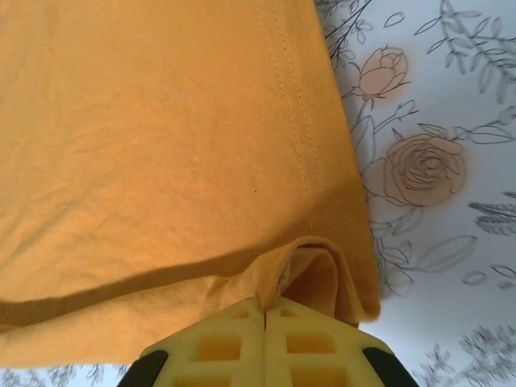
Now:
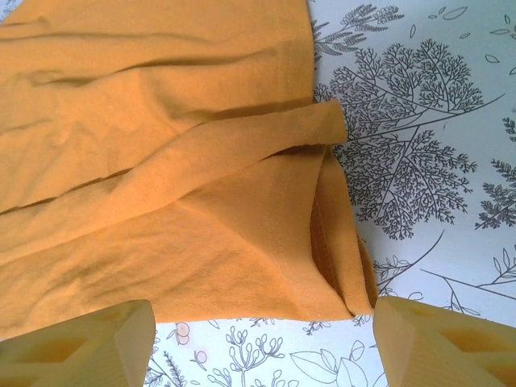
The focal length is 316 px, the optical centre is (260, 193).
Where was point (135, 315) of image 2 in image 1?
on the gripper
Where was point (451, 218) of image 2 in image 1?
out of view
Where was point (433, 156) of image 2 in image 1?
out of view
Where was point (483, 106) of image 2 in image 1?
out of view
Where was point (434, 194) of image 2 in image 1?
out of view
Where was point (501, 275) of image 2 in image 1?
out of view
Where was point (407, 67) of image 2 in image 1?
out of view
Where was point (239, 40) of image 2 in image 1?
out of view
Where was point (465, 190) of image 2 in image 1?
out of view
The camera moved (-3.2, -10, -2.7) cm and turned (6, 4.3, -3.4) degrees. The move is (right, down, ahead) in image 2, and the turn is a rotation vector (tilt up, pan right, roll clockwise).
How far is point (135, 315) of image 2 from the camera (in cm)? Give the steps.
In image 1: it moves with the camera, so can't triangulate
Depth ≈ 8.2 cm
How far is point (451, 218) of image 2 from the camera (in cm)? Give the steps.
In image 1: out of view, so can't triangulate
Depth ≈ 15.2 cm
